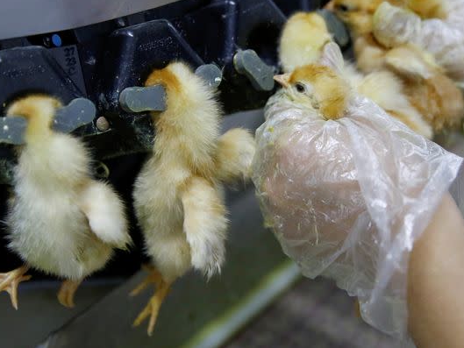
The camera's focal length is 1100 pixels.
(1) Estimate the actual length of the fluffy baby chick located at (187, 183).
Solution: My estimate is 150mm.
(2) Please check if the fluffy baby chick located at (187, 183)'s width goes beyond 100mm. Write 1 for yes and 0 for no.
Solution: 0
